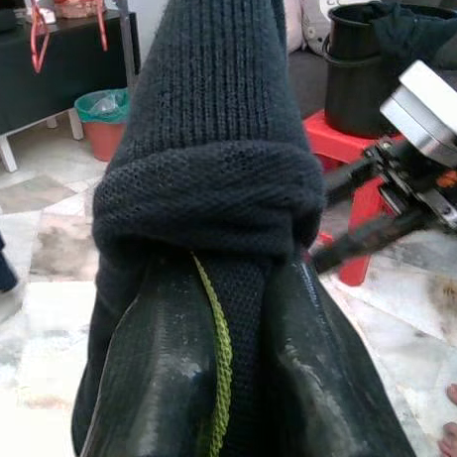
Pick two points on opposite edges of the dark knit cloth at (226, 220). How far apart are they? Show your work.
Physical size ≈ 4.4 cm
Edge pixels: (94, 208), (316, 229)
Size in pixels = √((316 - 94)² + (229 - 208)²) = 223 px
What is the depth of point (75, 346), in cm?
108.4
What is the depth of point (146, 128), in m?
0.076
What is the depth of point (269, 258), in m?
0.071
